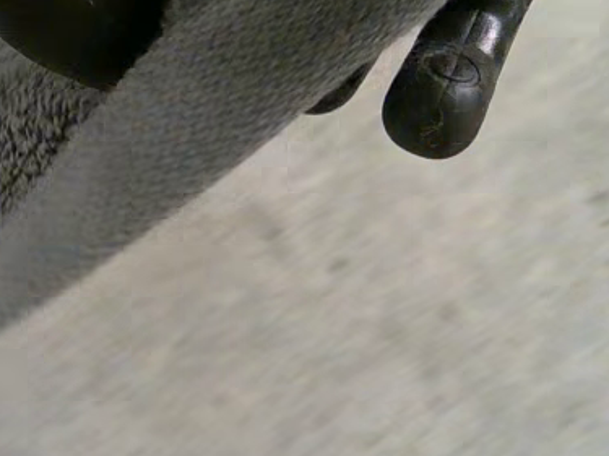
(1) distance camera the point at [561, 148]
(in metres) Number only.
Solution: 0.611
(2) Quick one: depth of the point at [410, 253]? (in metres) Number only.
Solution: 0.579
(3) I want to know how far the point at [143, 266] is from the camera. (in metres) Number only.
Solution: 0.534
(4) Depth of the point at [20, 432] from the viewer? (in metres) Number only.
Solution: 0.509
(5) Which is the more distant of the point at [86, 288] and the point at [517, 129]?
Solution: point at [517, 129]
(6) What distance separates the point at [574, 279] from the camera? (in metres) Number only.
Solution: 0.608
(7) Next, the distance between the point at [574, 279] and the point at [20, 432]. (in metres) Number only.
Solution: 0.492
(8) distance from the point at [143, 266] to the point at [410, 253]? (in metres) Number only.
Solution: 0.231
